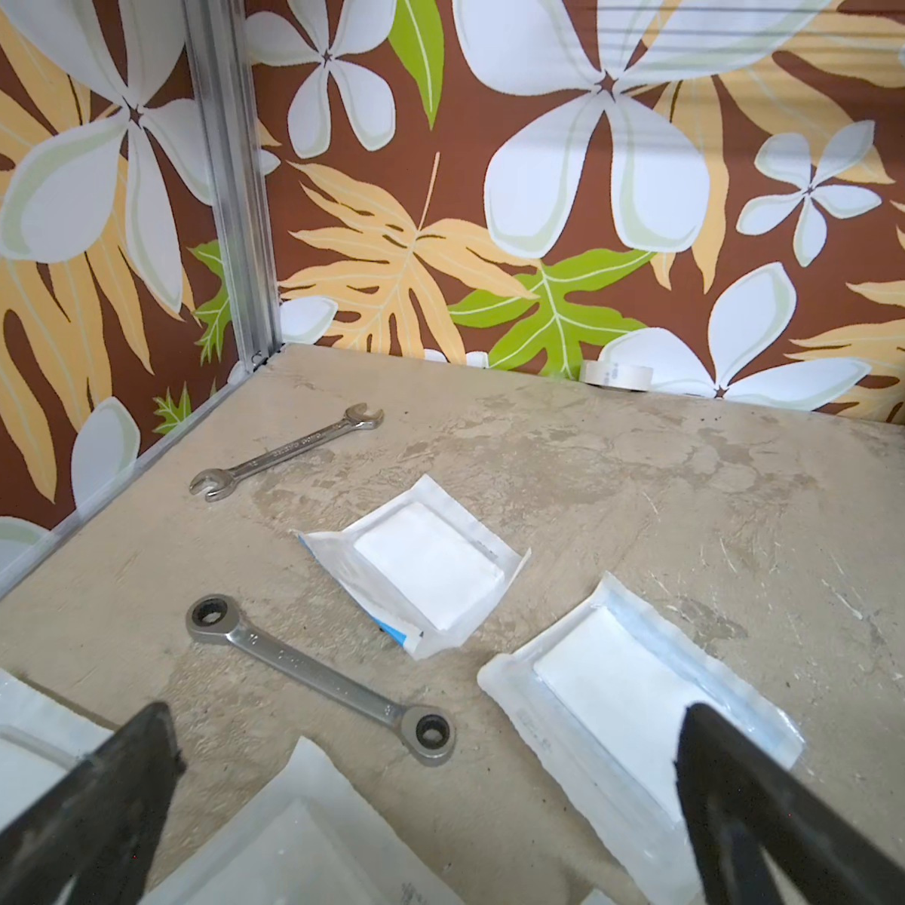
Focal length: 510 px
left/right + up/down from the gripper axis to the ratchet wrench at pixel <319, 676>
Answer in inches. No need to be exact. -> The sideways and vertical offset from the gripper's axis to the ratchet wrench at pixel <319, 676> is 2 inches left and 4 inches down.
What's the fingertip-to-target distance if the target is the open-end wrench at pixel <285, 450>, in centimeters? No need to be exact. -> 29 centimeters.
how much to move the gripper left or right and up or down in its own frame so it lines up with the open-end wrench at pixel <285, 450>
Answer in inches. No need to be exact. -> Move the gripper 4 inches left and 3 inches down.
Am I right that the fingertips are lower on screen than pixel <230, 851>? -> No.
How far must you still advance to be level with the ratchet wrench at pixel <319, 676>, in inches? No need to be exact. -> Looks like 4 inches.
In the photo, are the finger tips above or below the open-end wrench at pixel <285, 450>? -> In the photo, the finger tips are below the open-end wrench at pixel <285, 450>.
